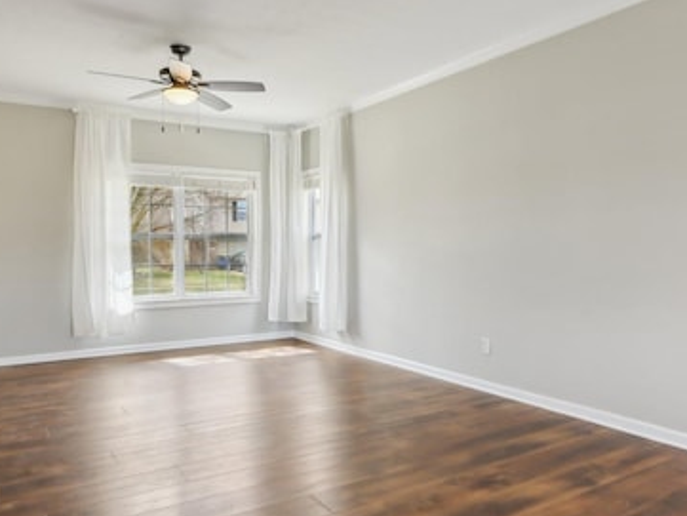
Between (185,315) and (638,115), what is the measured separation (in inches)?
216

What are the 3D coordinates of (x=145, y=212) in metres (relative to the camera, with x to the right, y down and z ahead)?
(-2.31, -0.55, 6.76)

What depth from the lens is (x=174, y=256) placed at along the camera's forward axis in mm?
6920

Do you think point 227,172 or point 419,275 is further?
point 227,172

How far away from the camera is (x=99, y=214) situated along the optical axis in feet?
20.4

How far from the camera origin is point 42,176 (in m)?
6.17

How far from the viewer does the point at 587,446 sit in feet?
10.6

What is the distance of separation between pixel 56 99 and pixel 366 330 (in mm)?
4111

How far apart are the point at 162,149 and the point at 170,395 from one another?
3227 mm

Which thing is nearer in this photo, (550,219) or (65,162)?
(550,219)

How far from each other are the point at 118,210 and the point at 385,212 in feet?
9.69

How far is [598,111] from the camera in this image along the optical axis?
3.59m

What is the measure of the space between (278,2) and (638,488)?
3.55 metres

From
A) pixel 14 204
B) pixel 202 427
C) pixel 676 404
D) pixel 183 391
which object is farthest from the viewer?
pixel 14 204

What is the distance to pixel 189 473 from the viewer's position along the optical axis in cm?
309

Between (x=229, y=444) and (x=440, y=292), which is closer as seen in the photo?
(x=229, y=444)

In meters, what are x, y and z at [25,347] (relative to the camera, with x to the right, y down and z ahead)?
(-3.31, 0.94, 6.16)

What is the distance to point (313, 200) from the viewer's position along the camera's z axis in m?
7.20

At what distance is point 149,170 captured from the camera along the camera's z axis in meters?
6.68

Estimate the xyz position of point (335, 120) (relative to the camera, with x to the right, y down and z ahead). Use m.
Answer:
(-0.06, -1.56, 6.25)

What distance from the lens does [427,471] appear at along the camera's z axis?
297 centimetres

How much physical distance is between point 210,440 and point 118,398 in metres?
1.42

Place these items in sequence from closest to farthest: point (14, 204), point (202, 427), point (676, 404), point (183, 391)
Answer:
point (676, 404)
point (202, 427)
point (183, 391)
point (14, 204)
